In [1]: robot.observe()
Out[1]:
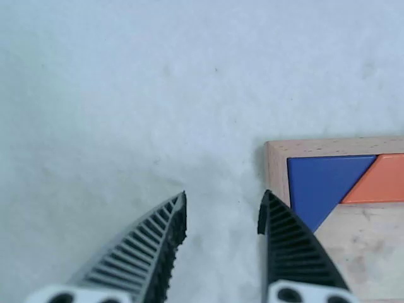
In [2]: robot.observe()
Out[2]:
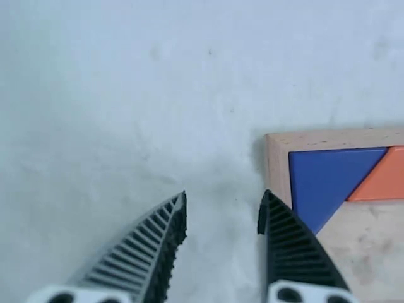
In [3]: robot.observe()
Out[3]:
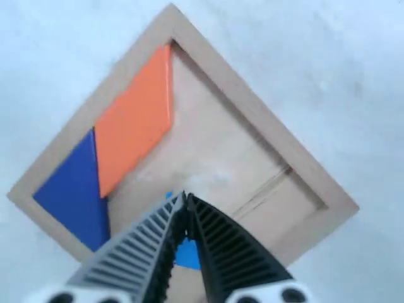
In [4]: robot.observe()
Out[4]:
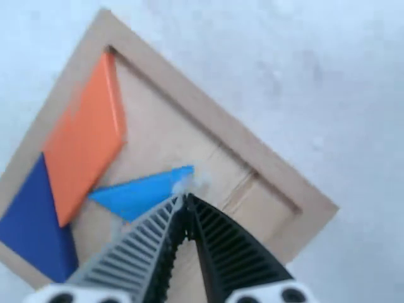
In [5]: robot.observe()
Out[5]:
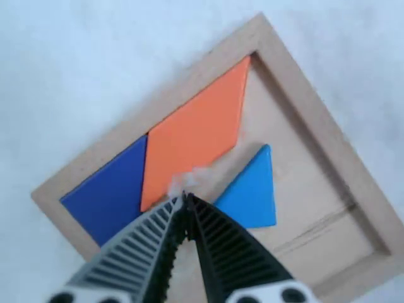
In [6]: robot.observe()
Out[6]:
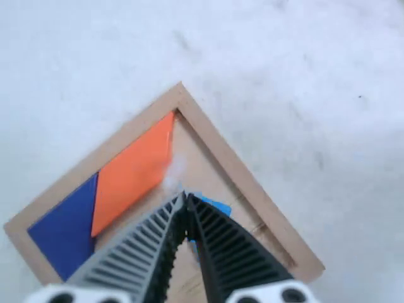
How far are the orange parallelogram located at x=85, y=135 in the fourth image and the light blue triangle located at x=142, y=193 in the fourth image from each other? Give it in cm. 3.2 centimeters
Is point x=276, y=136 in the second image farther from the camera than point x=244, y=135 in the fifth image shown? yes
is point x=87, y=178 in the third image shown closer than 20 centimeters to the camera yes
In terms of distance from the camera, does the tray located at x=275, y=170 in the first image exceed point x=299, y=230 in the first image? yes
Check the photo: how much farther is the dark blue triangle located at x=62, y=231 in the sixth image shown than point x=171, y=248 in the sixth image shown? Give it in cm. 4.1 centimeters
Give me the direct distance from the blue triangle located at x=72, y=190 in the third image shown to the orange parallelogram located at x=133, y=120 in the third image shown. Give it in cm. 4.3 centimeters
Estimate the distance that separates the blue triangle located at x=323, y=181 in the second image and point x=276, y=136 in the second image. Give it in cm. 2.9 centimeters
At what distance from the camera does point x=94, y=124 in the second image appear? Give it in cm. 13.7 centimeters
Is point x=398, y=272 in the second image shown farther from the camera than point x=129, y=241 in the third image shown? yes
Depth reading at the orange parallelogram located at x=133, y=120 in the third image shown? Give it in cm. 12.2 centimeters
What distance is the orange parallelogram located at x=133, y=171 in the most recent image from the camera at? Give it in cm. 14.4 centimeters
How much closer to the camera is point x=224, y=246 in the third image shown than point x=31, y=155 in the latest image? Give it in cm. 5.4 centimeters
